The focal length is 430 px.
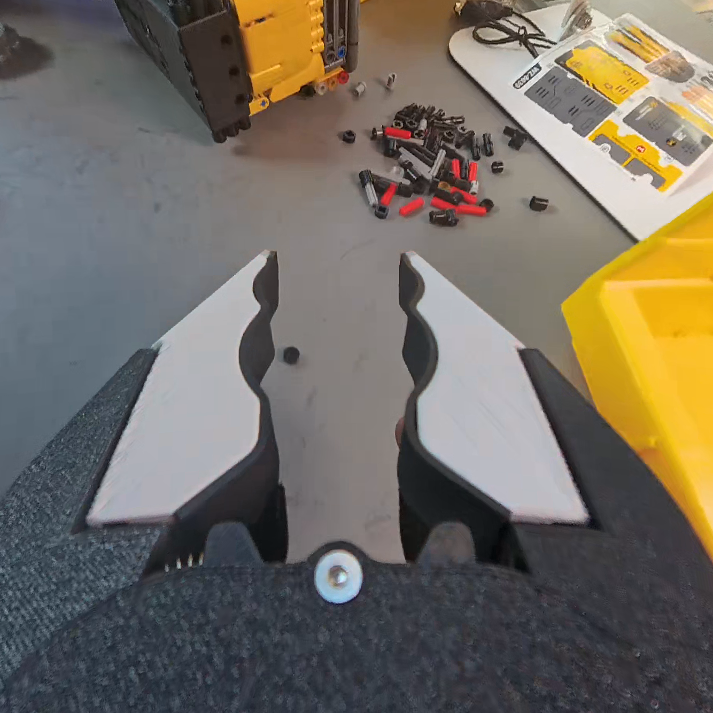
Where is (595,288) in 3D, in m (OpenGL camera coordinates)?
(0.095, 0.029, -0.173)

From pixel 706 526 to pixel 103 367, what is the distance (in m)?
0.22

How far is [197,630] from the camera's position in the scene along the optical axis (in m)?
0.05

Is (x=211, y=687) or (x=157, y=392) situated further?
(x=157, y=392)

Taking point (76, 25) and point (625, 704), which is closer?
point (625, 704)

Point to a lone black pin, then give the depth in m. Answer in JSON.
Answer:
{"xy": [290, 354], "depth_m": 0.193}

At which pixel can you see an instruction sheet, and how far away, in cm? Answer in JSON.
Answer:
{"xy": [629, 112], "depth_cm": 27.5}

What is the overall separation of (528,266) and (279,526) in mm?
179

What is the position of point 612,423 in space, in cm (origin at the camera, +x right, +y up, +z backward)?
(9.9, -2.4, -17.5)

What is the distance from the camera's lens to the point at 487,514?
68 millimetres

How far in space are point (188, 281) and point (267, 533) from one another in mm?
115

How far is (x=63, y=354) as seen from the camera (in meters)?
0.18

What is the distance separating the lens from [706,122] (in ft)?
0.94

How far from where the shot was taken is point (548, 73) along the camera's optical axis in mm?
281

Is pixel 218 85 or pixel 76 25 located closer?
pixel 218 85

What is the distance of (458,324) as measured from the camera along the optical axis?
3.98 inches

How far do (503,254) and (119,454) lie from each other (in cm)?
21.5

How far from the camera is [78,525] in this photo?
0.207ft

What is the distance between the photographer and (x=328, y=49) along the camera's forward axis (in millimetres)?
219
